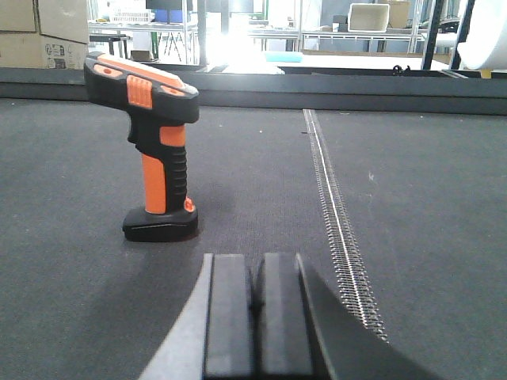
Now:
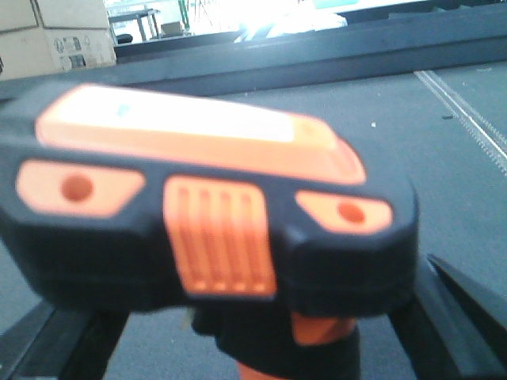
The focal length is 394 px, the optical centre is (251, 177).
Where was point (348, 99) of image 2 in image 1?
[253, 117]
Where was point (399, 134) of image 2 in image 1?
[272, 137]
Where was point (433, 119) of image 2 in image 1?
[296, 133]
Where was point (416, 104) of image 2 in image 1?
[292, 125]
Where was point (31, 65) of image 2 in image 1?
[24, 60]
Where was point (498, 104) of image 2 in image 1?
[337, 130]
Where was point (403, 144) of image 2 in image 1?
[272, 142]
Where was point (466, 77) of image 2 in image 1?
[332, 116]
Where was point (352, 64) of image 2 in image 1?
[263, 97]
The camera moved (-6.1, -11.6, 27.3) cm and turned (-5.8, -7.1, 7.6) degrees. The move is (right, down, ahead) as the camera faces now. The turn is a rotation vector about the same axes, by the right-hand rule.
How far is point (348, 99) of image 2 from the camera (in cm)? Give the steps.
In image 1: (253, 117)
Lens distortion: small
Corrected for the turn = (253, 117) rotated by (5.8, 7.1, -7.6) degrees = (292, 72)
Disparity in x = 292 − 348 = -56 px
Pixels from centre = 292 − 251 = 41 px
Depth = (focal length × move right − pixels from centre × move ahead) / disparity = (394 × (-6.1) − 41 × 27.3) / (-56) = (-2403.4 − 1119.3) / (-56) = -3522.7 / (-56) = 62.9 cm
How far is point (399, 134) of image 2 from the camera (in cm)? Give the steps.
In image 1: (272, 137)
Lens distortion: small
Corrected for the turn = (272, 137) rotated by (5.8, 7.1, -7.6) degrees = (314, 90)
Disparity in x = 314 − 399 = -85 px
Pixels from centre = 314 − 251 = 63 px
Depth = (focal length × move right − pixels from centre × move ahead) / disparity = (394 × (-6.1) − 63 × 27.3) / (-85) = (-2403.4 − 1719.9) / (-85) = -4123.3 / (-85) = 48.5 cm
